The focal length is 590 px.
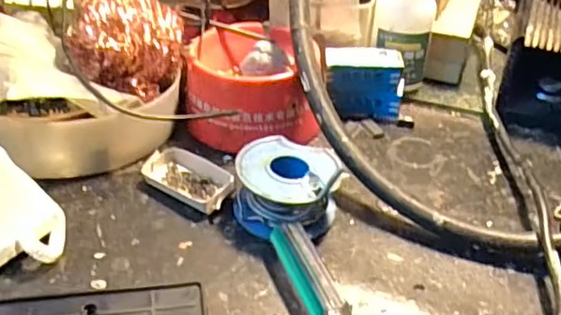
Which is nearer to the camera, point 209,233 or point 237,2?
point 209,233

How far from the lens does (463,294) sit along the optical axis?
270 millimetres

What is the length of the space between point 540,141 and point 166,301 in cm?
25.6

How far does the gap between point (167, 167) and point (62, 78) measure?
0.236 feet

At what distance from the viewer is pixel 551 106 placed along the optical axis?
0.39 m

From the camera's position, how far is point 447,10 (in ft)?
1.40

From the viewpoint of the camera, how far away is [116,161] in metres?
0.33

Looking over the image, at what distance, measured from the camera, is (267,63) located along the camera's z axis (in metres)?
0.36

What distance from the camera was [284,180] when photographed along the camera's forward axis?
0.945 feet

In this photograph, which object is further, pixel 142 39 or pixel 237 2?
pixel 237 2

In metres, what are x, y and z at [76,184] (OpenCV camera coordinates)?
(-0.109, 0.014, 0.316)

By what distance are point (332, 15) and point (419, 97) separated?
3.27 inches

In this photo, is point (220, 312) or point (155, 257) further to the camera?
point (155, 257)

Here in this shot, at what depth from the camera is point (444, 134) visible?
1.235ft

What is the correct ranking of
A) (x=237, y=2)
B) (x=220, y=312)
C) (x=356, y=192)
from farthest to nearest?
(x=237, y=2), (x=356, y=192), (x=220, y=312)

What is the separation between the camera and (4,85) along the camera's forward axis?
11.30 inches

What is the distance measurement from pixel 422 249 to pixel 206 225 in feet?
0.35

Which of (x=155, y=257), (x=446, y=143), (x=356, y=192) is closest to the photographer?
(x=155, y=257)

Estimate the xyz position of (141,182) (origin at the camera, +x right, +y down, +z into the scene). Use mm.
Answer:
(-76, 14, 322)

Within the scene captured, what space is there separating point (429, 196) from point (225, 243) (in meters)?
0.12

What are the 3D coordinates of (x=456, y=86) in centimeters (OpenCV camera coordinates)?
(12.4, -5.0, 41.5)

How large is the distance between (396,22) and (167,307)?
230mm

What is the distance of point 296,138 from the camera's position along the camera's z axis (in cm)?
35.1
